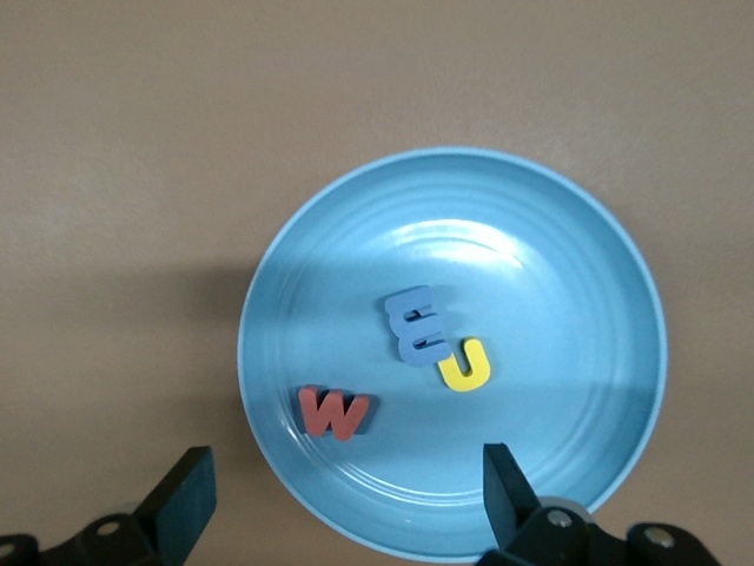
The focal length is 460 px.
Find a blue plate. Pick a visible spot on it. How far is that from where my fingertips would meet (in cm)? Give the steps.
Where the fingertips would meet: pixel (349, 451), depth ≈ 16.4 cm
Blue plate: pixel (533, 271), depth ≈ 22.3 cm
Forward = object depth - fingertip depth = 22.3 - 16.4 = 5.9 cm
Right of the fingertips ≈ 8.6 cm
Down from the fingertips ≈ -6.6 cm
Distance = √(forward² + right² + down²) = √(5.9² + 8.6² + (-6.6)²) = 12.3 cm
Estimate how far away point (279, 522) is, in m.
0.250
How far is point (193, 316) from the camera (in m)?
0.240
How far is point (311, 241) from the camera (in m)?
0.218
